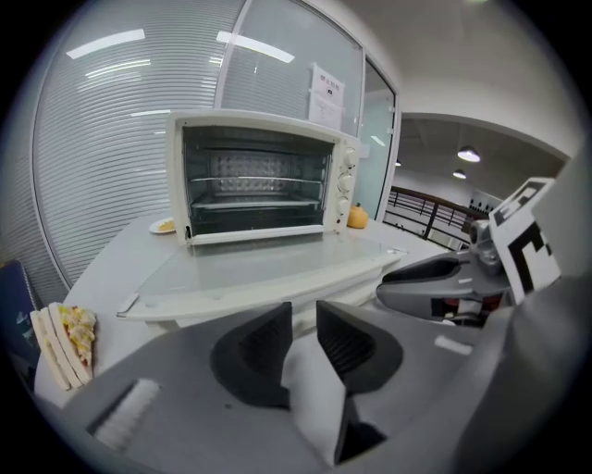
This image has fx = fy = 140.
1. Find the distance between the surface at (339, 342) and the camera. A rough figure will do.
0.07m
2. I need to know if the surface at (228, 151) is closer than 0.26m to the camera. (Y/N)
N
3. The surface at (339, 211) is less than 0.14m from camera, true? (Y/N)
N
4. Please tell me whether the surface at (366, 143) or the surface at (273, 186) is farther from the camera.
The surface at (366, 143)
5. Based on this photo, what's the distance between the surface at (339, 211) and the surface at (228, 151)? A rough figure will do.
0.39m
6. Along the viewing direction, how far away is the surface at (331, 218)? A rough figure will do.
0.36m
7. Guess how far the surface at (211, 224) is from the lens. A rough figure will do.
0.31m
